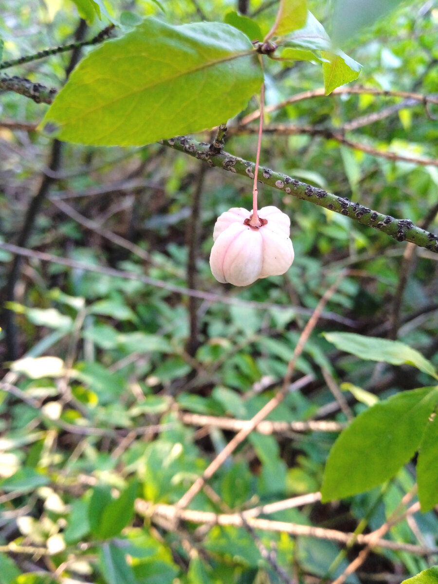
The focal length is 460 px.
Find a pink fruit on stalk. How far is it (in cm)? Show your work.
Position in the image: (250, 246)
Endpoints: (210, 265), (289, 227)
Apparent span = √((289 − 210)² + (265 − 227)²) = 88 px
True span ≈ 1.4 cm
Depth = focal length × true span ÷ apparent span = 460 × 1.4 ÷ 88 = 7.3 cm
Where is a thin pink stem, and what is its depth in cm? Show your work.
Position in the image: (255, 213)
Endpoints: (254, 225), (263, 82)
Apparent span = √((263 − 254)² + (225 − 82)²) = 143 px
True span ≈ 2.3 cm
Depth = focal length × true span ÷ apparent span = 460 × 2.3 ÷ 143 = 7.4 cm
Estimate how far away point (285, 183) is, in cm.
6.1
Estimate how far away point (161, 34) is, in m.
0.05
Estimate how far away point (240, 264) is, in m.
0.07
